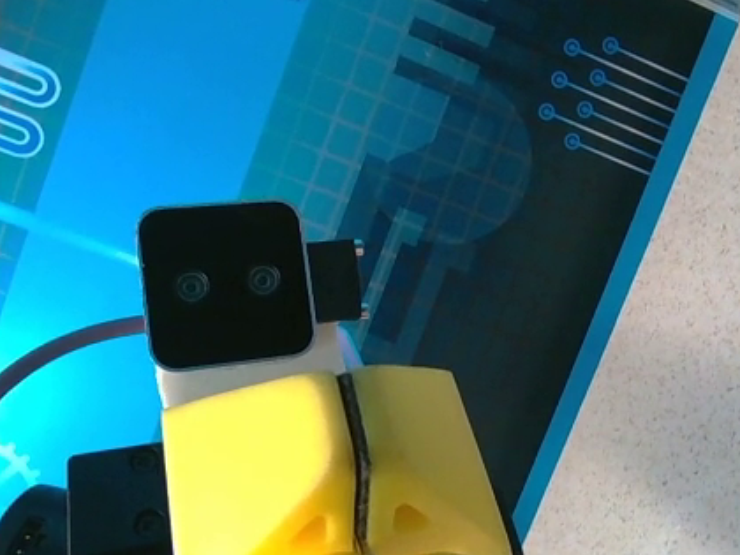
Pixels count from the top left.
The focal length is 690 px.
### Relative to the camera, is point [540, 325] nearer than point [547, 532]?
[A] Yes
[B] No
[B]

### Which is closer: point [478, 469], point [499, 270]?
[A] point [499, 270]
[B] point [478, 469]
[B]

### Estimate the camera's range to point [332, 159].
[A] 30 inches
[B] 19 inches
[C] 45 inches
[A]

### Point [665, 214] — depth?
[A] 27 inches
[B] 39 inches
[A]

### Point [161, 108]: more than 20 inches from the lens or not?
[A] No
[B] Yes
[B]

